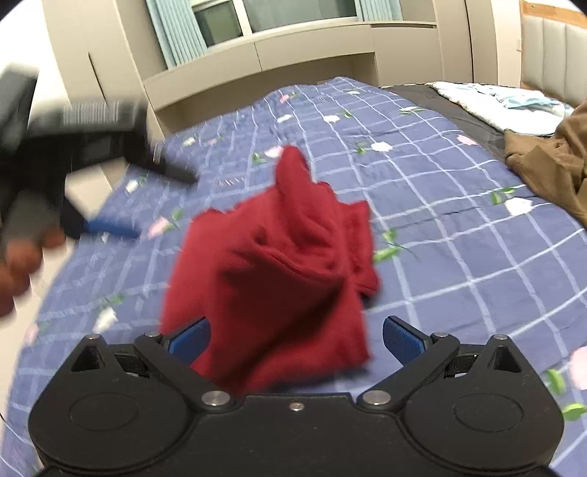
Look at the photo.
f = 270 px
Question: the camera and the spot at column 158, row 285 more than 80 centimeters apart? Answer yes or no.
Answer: No.

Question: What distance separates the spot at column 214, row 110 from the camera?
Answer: 164.7 centimeters.

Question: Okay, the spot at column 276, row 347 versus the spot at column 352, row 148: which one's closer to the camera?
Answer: The spot at column 276, row 347.

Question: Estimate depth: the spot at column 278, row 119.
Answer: 76.7 centimeters.

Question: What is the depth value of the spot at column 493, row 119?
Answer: 55.5 centimeters.

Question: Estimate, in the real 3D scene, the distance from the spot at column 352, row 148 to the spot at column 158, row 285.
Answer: 41.1 centimeters.

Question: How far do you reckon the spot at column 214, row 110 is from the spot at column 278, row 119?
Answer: 116.5 centimeters.

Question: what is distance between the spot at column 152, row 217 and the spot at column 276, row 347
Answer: 43.7 centimeters.

